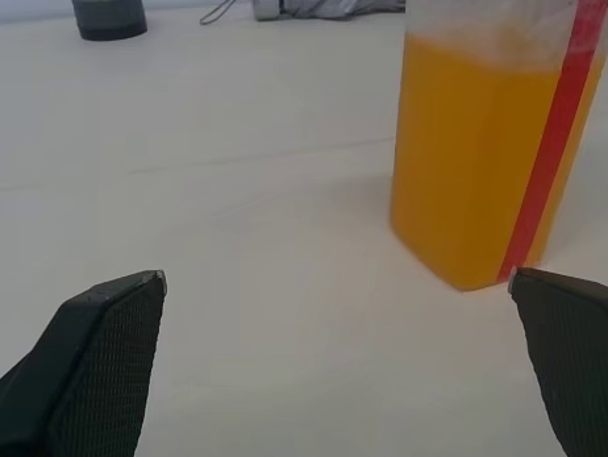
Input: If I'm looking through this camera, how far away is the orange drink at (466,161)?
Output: 17.1 cm
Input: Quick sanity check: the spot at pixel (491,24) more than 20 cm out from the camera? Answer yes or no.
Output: No
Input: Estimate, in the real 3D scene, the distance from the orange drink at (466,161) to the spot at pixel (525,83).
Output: 3.0 cm
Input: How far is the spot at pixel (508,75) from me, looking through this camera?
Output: 15.4 cm
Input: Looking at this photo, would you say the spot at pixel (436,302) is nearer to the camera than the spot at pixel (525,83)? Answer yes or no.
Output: No
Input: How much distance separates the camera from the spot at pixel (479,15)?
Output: 15.4 cm
